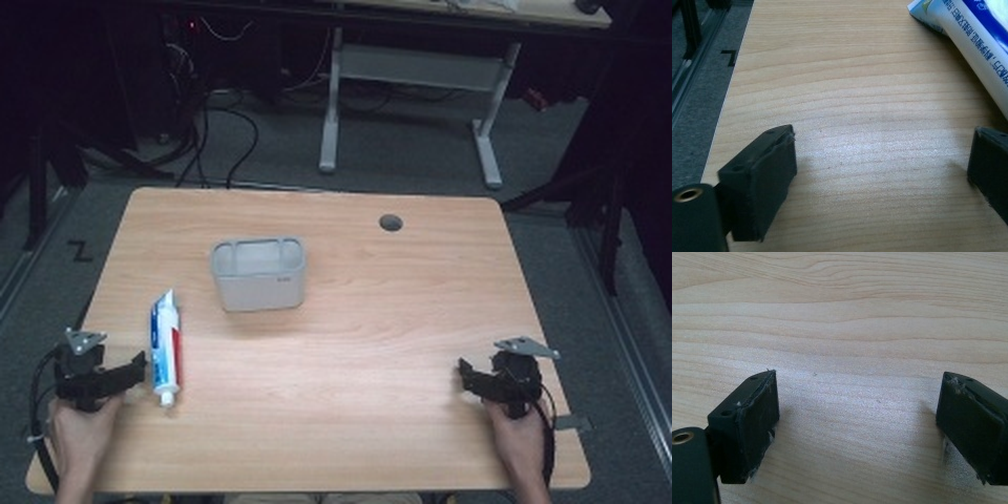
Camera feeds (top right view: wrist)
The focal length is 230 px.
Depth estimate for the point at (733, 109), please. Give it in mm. Roughly 123 mm.
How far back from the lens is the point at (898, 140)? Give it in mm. Roughly 108 mm.
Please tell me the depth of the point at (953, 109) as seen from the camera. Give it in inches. Roughly 4.5 in.
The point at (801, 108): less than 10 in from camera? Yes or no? Yes.
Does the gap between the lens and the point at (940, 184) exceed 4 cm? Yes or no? Yes.
